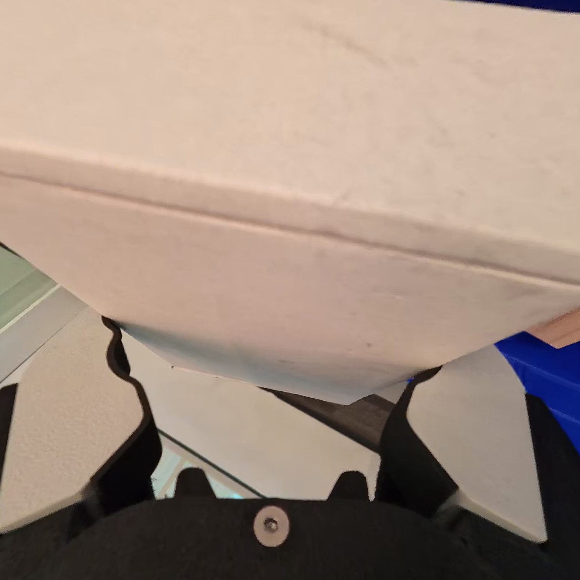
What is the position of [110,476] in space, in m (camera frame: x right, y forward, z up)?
(-0.035, 0.057, -0.037)

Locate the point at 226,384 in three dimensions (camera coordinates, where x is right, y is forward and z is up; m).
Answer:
(-0.578, 2.667, -0.850)

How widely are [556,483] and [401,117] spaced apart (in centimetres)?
7.3

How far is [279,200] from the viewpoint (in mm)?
38

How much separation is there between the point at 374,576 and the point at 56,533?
0.168 ft

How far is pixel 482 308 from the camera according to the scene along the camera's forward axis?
50 millimetres

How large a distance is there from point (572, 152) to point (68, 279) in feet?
0.312

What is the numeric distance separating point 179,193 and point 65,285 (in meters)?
0.058

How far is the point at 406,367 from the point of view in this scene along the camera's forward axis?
0.288 feet

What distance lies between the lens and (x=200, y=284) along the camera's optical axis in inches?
2.38

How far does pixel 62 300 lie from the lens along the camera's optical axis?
271.8cm

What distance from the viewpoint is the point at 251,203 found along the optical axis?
0.039 metres

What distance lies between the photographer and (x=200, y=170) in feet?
0.122

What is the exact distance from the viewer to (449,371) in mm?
86

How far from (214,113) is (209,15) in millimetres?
22

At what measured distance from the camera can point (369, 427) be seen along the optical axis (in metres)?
2.301

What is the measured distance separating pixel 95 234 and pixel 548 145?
0.066m

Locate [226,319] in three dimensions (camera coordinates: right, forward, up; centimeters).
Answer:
(-1.6, 7.6, -0.8)
